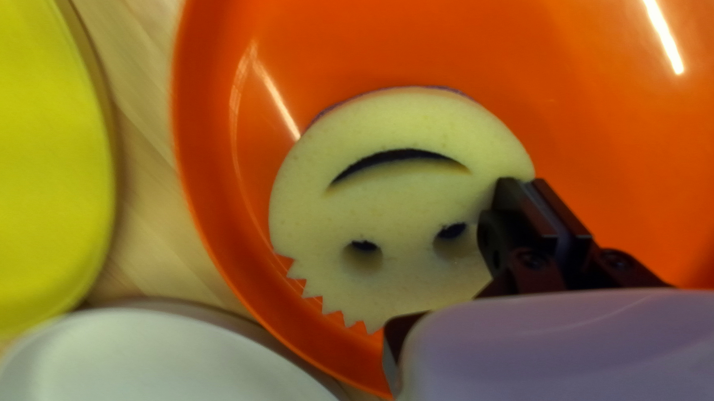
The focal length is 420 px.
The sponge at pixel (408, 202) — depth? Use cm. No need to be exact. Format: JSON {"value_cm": 15}
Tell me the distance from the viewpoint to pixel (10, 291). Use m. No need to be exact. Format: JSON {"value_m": 0.24}
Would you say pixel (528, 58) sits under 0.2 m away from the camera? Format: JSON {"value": true}
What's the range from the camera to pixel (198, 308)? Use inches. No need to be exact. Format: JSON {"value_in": 9}
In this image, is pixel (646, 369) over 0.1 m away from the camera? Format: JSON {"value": false}
